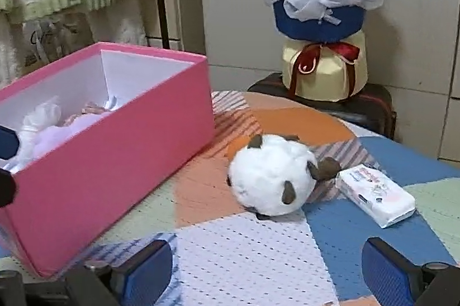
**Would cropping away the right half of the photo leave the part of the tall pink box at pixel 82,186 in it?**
Yes

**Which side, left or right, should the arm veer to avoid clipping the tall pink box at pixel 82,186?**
Right

